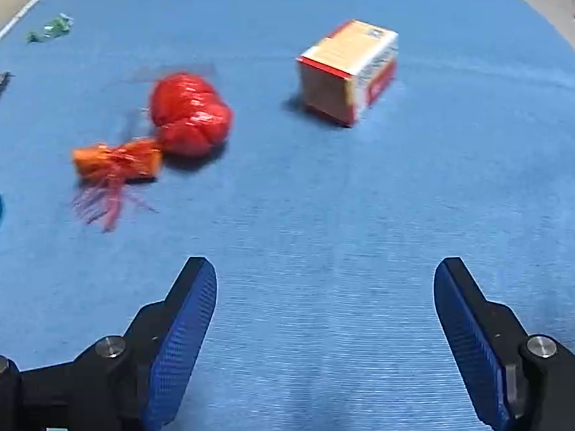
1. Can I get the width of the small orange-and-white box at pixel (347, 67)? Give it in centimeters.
6.6 cm
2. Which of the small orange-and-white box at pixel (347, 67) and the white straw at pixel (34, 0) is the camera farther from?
the white straw
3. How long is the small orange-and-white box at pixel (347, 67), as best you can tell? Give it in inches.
3.7 in
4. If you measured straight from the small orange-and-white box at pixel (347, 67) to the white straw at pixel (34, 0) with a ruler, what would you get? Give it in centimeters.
63.4 cm
